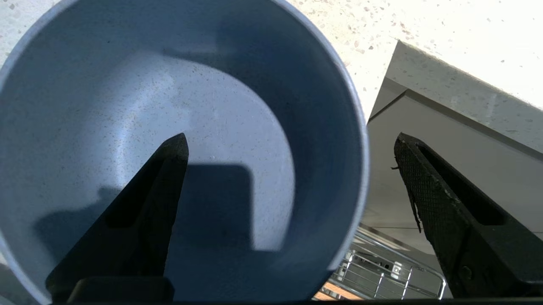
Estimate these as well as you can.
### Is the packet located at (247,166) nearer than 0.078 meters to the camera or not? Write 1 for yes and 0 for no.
no packet visible

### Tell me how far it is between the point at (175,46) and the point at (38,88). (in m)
0.060

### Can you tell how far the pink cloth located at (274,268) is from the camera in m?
not visible

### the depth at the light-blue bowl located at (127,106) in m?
0.144

